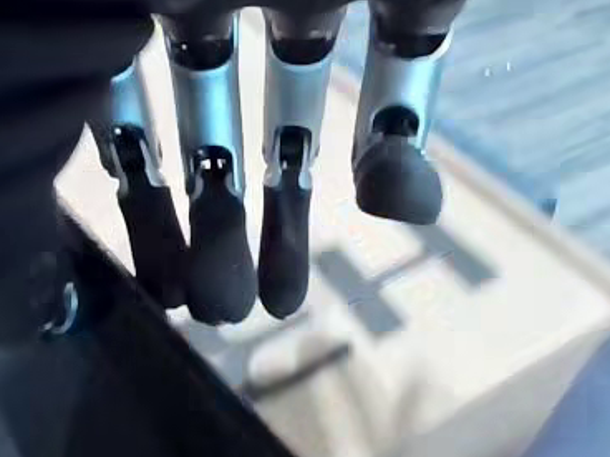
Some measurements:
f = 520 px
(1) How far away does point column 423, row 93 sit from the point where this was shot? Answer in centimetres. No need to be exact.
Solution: about 11 cm
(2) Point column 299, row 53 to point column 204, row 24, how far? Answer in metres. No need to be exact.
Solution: about 0.02 m
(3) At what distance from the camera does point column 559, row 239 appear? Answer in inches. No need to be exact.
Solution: about 10 in
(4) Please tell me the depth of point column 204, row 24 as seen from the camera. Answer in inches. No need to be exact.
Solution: about 4 in
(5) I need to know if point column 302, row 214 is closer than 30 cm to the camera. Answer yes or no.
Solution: yes
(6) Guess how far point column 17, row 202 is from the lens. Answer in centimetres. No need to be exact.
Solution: about 7 cm
